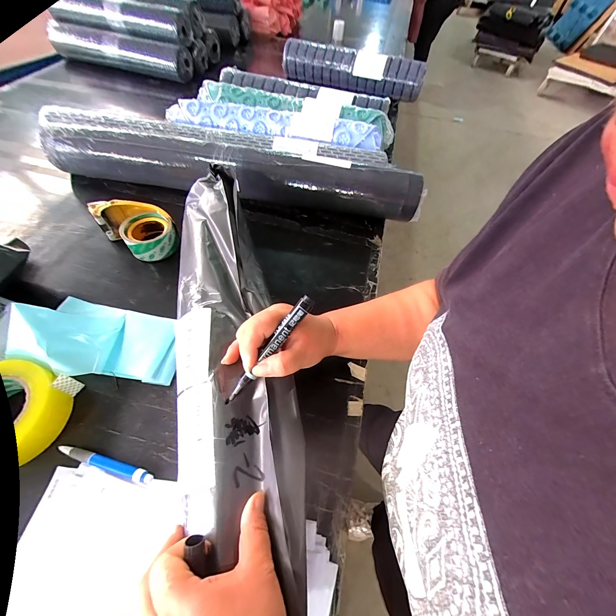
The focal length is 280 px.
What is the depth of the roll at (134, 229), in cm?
52.2
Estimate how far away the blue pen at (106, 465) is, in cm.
33.0
